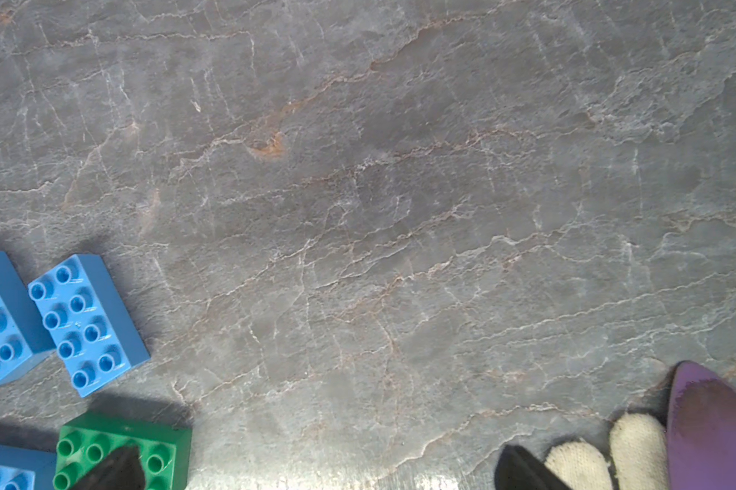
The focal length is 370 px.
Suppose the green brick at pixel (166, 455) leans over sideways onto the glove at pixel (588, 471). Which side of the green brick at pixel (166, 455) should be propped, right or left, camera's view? right
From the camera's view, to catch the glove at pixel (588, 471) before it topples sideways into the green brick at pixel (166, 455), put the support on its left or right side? left
